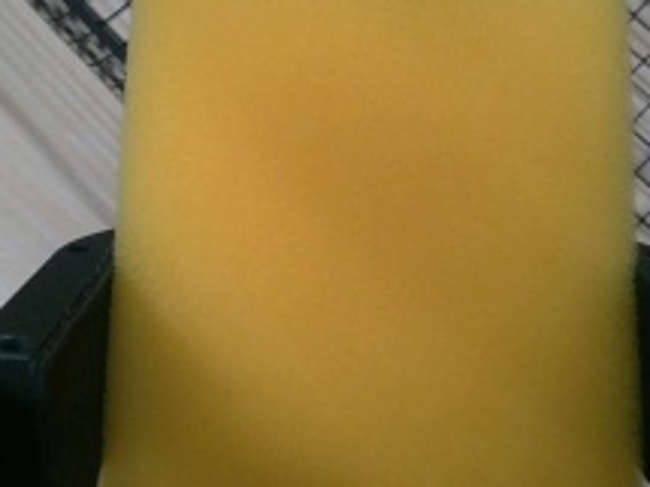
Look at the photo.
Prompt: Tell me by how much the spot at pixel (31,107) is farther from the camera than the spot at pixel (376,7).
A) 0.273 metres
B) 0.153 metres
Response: B)

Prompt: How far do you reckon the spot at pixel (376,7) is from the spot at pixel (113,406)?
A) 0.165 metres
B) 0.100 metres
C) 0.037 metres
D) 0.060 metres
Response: D)

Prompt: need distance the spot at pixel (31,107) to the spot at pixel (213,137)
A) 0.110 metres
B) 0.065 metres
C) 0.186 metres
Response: C)

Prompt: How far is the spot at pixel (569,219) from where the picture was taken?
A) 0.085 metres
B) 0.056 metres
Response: A)

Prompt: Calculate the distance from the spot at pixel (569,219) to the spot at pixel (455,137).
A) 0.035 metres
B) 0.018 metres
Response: B)

